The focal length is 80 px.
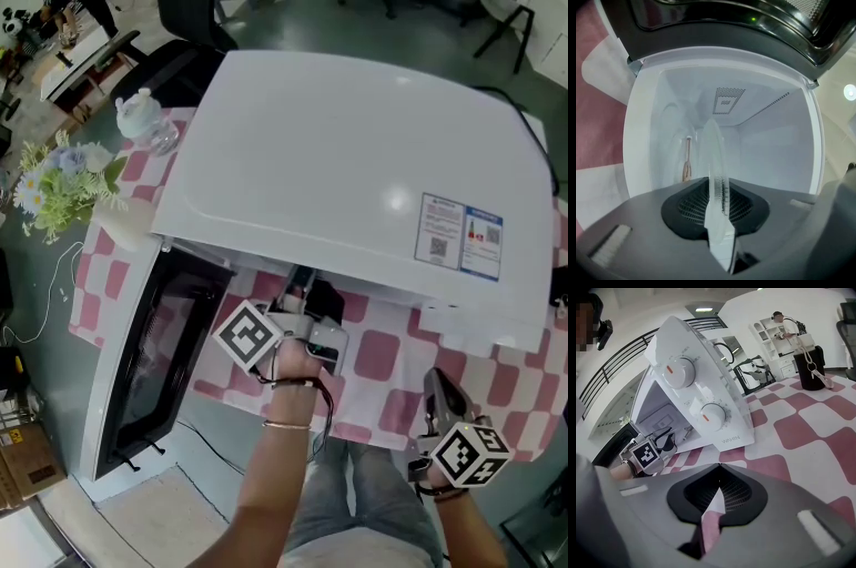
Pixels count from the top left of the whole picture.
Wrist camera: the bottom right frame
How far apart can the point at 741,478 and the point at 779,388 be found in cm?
37.2

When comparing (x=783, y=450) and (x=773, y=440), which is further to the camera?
(x=773, y=440)

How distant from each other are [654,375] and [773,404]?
1.061 ft

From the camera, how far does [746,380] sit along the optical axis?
202.6 centimetres

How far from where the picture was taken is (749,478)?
7.0 cm

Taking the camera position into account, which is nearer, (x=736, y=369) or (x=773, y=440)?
(x=773, y=440)

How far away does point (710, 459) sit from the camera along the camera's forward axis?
0.209 m

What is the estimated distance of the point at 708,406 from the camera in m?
0.115

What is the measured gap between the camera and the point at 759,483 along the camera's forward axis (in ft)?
0.192

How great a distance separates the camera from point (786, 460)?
9.4cm

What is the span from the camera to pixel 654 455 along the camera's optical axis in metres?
0.174

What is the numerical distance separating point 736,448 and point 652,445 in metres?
0.206

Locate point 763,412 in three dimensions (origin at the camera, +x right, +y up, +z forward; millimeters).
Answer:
(140, 46, 217)

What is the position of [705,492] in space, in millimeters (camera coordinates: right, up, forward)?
(-12, -72, 79)

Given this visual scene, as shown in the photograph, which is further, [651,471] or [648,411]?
[648,411]

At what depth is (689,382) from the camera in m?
0.097

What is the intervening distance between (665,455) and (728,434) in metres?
0.186
